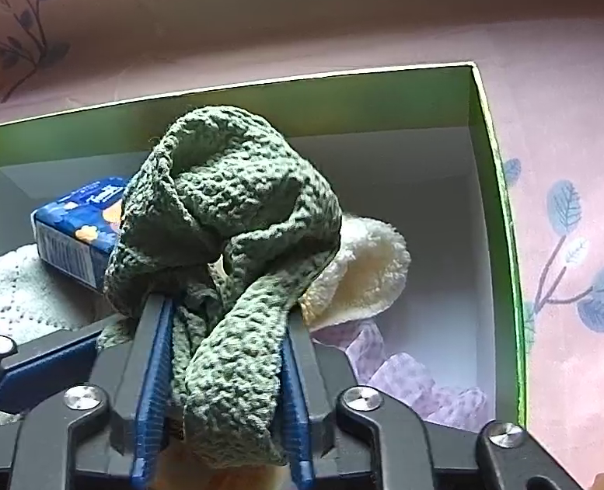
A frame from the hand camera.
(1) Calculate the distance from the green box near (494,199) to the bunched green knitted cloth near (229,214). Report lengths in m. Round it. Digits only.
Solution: 0.09
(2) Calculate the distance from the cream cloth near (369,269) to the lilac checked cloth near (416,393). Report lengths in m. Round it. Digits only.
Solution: 0.05
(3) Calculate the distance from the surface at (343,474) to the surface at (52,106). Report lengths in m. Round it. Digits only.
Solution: 0.35
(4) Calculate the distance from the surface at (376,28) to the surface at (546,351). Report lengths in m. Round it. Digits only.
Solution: 0.23
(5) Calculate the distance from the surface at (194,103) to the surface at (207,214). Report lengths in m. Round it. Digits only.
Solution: 0.10
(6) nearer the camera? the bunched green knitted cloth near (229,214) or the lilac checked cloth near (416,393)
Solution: bunched green knitted cloth
